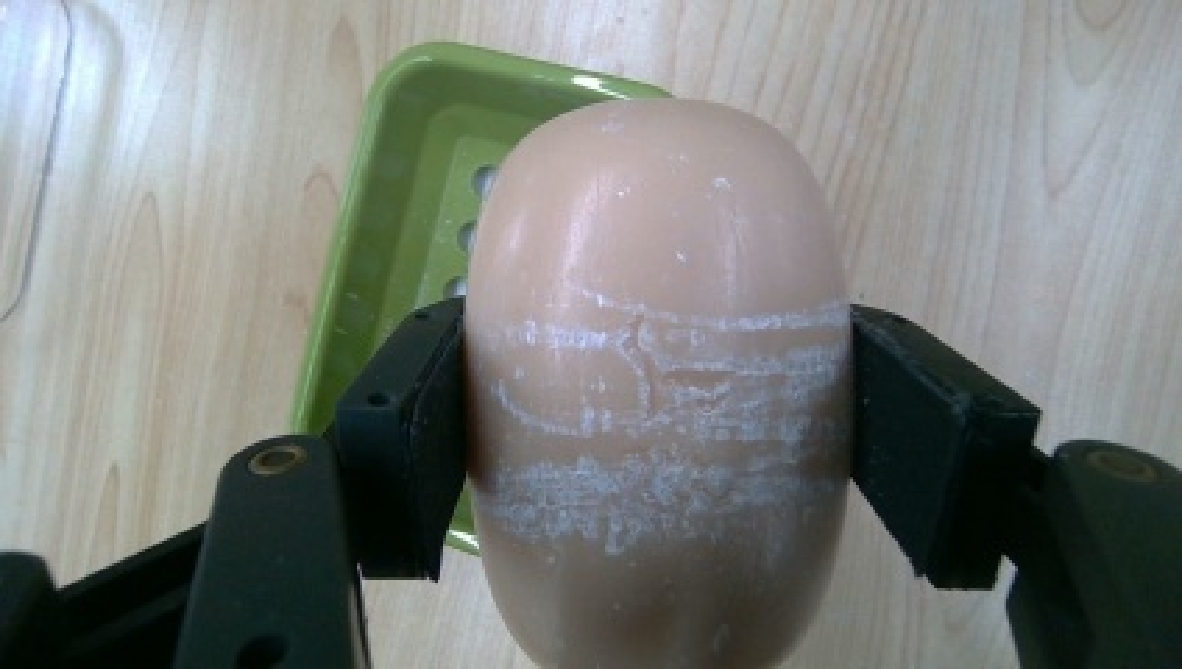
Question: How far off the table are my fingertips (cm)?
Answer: 7.3

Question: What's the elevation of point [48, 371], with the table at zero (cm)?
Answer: 0.0

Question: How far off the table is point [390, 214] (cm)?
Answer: 2.4

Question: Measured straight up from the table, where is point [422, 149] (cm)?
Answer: 2.1

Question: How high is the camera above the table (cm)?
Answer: 18.6

